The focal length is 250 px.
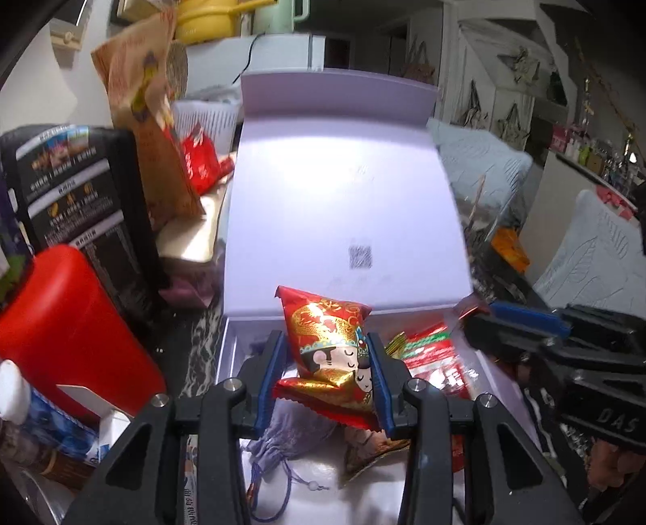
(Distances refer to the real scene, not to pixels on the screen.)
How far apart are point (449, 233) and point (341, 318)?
0.554 ft

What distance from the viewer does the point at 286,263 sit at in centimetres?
19.4

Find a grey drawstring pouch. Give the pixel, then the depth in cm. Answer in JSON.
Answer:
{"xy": [288, 432], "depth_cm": 13.6}

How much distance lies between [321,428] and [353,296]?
0.336ft

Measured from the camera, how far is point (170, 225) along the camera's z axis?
0.240m

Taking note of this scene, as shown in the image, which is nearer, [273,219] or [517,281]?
[273,219]

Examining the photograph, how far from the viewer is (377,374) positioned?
0.085 metres

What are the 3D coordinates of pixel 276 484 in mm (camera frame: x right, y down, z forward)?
(-33, 152, 129)

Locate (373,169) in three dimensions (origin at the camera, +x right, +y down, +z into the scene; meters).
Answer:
(0.050, -0.102, 0.223)

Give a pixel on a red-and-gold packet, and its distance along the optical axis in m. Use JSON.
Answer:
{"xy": [327, 343], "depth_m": 0.098}

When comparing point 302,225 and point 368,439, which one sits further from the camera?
point 302,225

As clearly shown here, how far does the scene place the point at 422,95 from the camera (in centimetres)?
21.4

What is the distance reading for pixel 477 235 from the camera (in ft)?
0.975

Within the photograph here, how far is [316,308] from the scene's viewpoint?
0.109 meters

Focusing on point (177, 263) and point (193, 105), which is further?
point (193, 105)

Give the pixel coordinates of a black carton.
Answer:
[76,190]

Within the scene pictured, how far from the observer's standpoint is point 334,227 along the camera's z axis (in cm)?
20.5

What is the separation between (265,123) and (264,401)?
0.259 metres

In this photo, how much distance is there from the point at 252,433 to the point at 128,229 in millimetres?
205

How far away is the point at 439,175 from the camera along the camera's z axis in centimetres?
23.2
